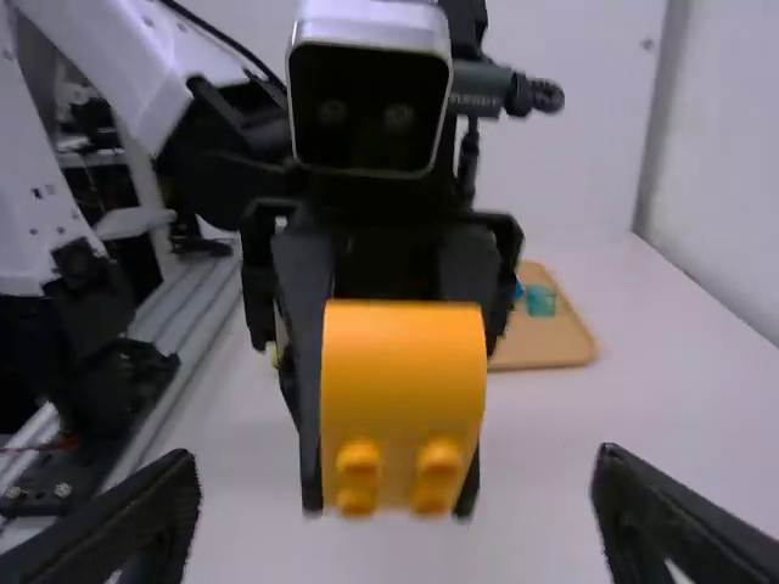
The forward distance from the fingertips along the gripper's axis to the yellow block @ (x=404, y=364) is 0.8 centimeters.
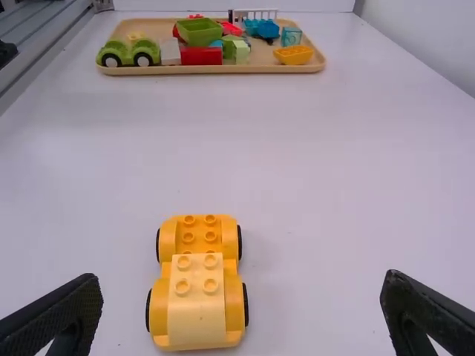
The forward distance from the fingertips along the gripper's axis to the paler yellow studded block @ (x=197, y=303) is 4.7 centimeters.
